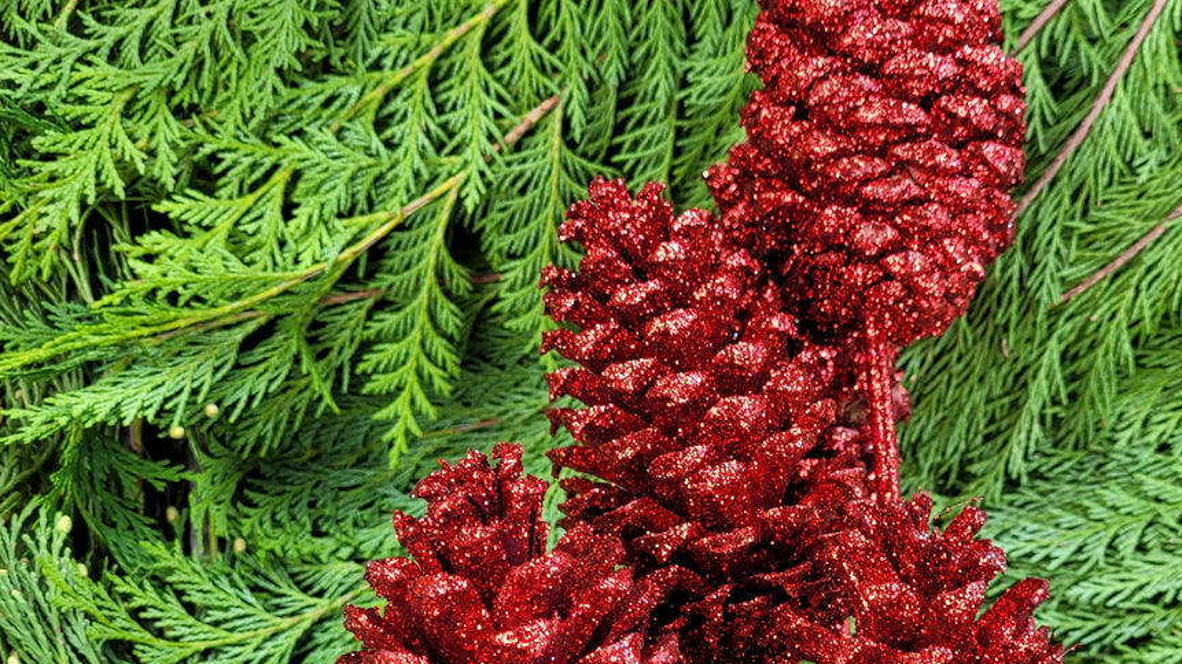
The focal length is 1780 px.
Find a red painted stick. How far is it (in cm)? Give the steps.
Location: (883, 415)
Endpoints: (876, 334), (886, 498)
Apparent size = sqrt((886 - 876)^2 + (498 - 334)^2) = 164 px
True size: about 2.8 cm
Depth = focal length * true size / apparent size = 1780 * 2.8 / 164 = 30.4 cm
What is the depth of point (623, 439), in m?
0.28
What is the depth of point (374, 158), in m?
0.38
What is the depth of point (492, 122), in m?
0.39
